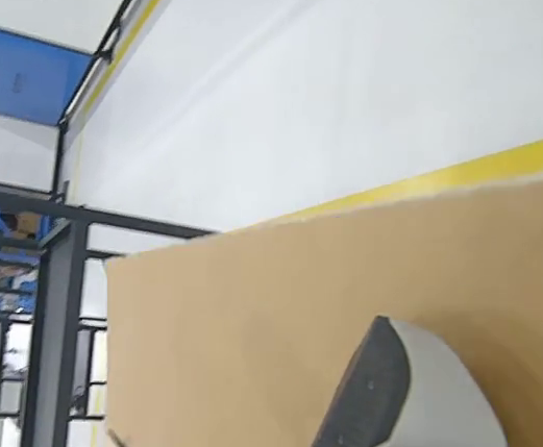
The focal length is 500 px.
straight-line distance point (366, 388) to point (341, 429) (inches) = 0.3
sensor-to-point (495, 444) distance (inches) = 3.3
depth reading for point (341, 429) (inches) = 3.6
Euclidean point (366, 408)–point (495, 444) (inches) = 0.7
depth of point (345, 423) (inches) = 3.6
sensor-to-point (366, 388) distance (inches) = 3.7
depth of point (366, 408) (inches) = 3.5
